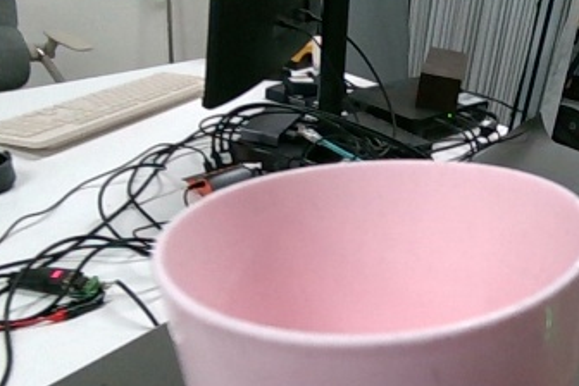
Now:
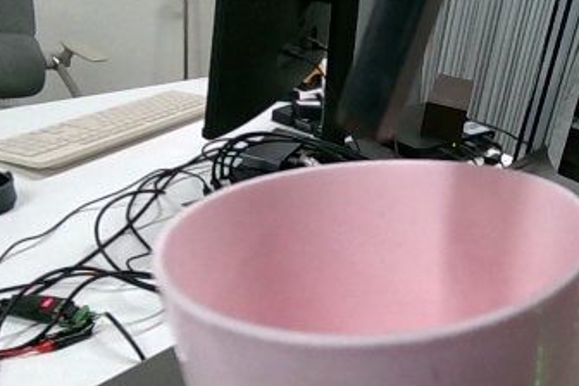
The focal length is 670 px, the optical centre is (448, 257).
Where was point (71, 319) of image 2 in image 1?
[81, 289]
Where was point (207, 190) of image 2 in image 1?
[208, 164]
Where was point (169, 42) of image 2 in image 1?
[153, 31]
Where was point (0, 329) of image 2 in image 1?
[11, 301]
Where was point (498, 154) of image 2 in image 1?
[494, 123]
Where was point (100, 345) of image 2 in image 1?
[113, 313]
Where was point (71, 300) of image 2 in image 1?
[80, 271]
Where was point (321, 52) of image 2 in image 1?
[315, 24]
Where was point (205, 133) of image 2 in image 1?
[205, 103]
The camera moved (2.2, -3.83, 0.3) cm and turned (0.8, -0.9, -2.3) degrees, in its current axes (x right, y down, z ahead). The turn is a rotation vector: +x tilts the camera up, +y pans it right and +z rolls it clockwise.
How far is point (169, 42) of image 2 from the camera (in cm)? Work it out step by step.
In image 1: (153, 31)
Lens distortion: small
Corrected for the turn = (153, 31) rotated by (-0.8, 0.9, 2.3) degrees = (176, 32)
Parallax in y = 32 - 42 = -10 px
Pixels from centre = 32 - 257 = -225 px
Depth = (focal length · move down - pixels from centre · move ahead) / parallax = (670 · (-3.83) - (-225) · 0.3) / (-10) = (-2566.1 - (-67.5)) / (-10) = -2498.6 / (-10) = 249.9 cm
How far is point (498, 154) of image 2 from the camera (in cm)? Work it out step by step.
In image 1: (494, 123)
Lens distortion: small
Corrected for the turn = (494, 123) rotated by (-0.8, 0.9, 2.3) degrees = (510, 135)
Parallax in y = 135 - 154 = -19 px
Pixels from centre = 135 - 257 = -122 px
Depth = (focal length · move down - pixels from centre · move ahead) / parallax = (670 · (-3.83) - (-122) · 0.3) / (-19) = (-2566.1 - (-36.6)) / (-19) = -2529.5 / (-19) = 133.1 cm
